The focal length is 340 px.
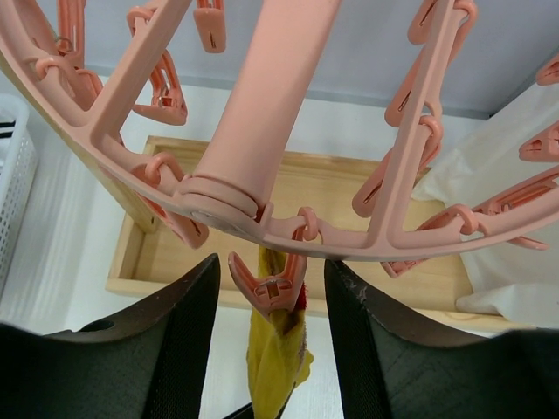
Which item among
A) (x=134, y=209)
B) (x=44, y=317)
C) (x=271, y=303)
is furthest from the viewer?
(x=44, y=317)

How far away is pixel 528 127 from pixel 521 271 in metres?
0.183

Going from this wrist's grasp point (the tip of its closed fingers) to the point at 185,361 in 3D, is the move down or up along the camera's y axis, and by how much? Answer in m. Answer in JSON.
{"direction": "down", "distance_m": 0.020}

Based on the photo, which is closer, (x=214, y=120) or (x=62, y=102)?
(x=62, y=102)

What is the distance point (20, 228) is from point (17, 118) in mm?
162

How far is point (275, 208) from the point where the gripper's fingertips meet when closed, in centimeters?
39.4

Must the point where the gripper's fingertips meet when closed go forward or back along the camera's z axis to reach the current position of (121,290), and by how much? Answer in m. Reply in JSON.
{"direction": "forward", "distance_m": 0.284}

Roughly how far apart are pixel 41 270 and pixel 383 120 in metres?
0.606

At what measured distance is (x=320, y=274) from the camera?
0.504 m

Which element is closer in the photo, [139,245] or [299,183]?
[139,245]

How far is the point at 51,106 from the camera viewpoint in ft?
0.361

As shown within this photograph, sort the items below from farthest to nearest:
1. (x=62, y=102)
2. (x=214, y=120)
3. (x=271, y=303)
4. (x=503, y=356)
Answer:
(x=214, y=120) → (x=271, y=303) → (x=62, y=102) → (x=503, y=356)

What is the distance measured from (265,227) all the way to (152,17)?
0.313ft

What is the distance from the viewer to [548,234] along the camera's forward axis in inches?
14.77

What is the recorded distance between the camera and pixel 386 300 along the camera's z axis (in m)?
0.095

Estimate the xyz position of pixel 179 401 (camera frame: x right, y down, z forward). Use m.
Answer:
(-0.025, 0.048, 0.085)

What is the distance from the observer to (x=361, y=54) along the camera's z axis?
0.571 m

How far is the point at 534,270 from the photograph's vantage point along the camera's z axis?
39.8 centimetres

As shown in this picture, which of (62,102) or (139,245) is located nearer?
(62,102)

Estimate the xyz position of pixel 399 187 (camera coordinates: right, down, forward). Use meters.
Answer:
(0.040, -0.008, 0.115)

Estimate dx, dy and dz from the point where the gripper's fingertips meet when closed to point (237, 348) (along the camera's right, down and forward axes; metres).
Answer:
(-0.053, 0.164, 0.312)

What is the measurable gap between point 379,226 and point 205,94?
582mm

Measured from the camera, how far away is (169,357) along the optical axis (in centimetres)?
7.7

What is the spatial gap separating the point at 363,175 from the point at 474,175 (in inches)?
6.19

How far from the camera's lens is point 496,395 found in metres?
0.037

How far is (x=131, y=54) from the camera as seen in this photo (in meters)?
0.128

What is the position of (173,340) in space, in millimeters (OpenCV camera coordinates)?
(-25, 31, 81)
